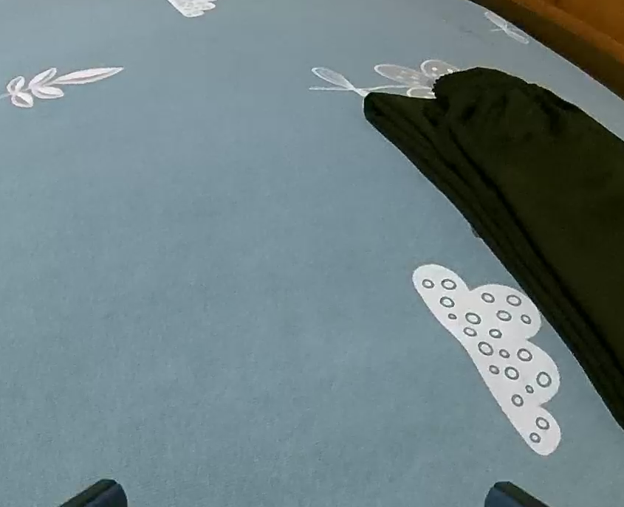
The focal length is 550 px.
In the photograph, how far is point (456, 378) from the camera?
0.28m

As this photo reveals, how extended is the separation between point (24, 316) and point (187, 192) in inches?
5.61

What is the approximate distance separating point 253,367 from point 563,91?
59.1 cm

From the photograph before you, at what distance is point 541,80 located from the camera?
668 millimetres

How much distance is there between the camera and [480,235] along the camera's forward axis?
0.38 metres

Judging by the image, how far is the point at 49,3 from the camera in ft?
2.33

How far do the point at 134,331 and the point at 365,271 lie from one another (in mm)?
139

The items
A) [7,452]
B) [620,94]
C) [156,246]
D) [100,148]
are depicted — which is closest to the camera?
[7,452]

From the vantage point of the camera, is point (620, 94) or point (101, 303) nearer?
point (101, 303)

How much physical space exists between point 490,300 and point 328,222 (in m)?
0.12

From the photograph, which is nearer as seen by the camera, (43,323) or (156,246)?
(43,323)

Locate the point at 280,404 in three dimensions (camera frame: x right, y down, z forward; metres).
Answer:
(-0.015, 0.070, 0.252)

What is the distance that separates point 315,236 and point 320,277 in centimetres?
3.9

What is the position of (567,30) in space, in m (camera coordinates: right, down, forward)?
(0.388, -0.365, 0.751)

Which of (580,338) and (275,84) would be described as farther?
(275,84)

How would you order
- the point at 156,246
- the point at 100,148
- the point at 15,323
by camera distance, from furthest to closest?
1. the point at 100,148
2. the point at 156,246
3. the point at 15,323

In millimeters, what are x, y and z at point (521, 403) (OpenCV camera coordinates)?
(112, 76, 271)

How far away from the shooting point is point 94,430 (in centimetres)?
22.8

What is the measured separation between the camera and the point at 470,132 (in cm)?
41.8

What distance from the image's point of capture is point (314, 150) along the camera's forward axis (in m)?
0.43

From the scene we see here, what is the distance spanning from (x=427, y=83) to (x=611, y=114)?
10.17 inches

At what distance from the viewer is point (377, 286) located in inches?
12.71

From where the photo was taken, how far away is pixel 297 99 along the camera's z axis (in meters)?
0.50
